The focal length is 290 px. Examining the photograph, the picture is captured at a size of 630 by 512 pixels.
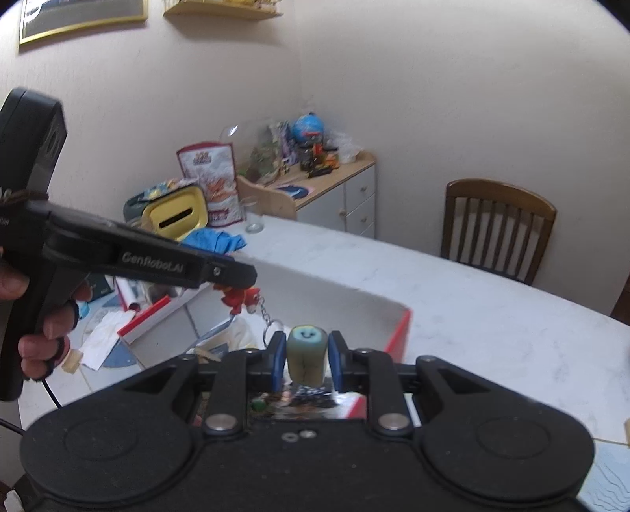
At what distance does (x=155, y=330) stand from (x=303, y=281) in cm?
20.9

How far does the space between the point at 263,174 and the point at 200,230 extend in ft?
1.247

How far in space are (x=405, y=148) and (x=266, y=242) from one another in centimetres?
76.8

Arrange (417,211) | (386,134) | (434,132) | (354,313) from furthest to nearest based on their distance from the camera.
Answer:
(417,211), (386,134), (434,132), (354,313)

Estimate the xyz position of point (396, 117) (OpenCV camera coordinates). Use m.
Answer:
(0.348, -0.611, 1.029)

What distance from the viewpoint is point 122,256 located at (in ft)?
0.354

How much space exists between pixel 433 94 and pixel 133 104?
1.022 metres

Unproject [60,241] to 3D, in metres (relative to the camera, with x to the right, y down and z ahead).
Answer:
(-0.106, -0.012, 0.090)

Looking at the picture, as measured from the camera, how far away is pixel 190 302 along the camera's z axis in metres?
0.387

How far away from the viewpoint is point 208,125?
0.840 m

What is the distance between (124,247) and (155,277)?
2.1 cm

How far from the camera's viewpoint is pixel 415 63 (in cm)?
86.1

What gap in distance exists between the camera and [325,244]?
0.647 metres

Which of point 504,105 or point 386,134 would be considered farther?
point 386,134

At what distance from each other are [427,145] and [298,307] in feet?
3.124

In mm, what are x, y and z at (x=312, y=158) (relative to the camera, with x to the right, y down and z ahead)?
(10, -422, 1064)

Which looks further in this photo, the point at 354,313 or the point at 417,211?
the point at 417,211

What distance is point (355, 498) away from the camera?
0.037 meters

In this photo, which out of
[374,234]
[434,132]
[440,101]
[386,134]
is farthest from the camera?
[374,234]

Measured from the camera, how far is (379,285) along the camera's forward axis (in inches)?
20.14

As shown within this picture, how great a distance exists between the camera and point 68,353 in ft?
1.272

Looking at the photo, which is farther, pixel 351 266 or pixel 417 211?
pixel 417 211

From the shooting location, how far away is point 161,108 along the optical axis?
0.679 meters
